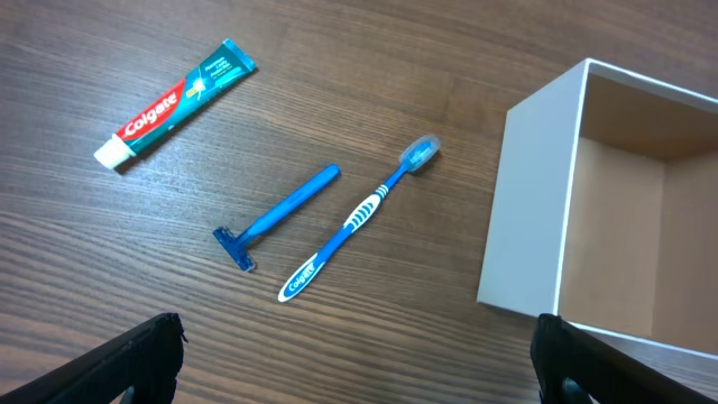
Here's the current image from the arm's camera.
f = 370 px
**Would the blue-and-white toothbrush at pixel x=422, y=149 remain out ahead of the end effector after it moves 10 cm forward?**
Yes.

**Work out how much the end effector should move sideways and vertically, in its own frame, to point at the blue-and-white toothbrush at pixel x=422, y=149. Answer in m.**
Right by 0.054 m; down by 0.024 m.

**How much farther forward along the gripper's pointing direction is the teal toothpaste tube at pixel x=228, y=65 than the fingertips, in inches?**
~10.0 in.

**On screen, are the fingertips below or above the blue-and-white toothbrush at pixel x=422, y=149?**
Below.

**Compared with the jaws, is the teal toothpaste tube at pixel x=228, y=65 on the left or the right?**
Left.

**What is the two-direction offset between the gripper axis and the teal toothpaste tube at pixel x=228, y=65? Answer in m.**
Left by 0.110 m; up by 0.042 m.

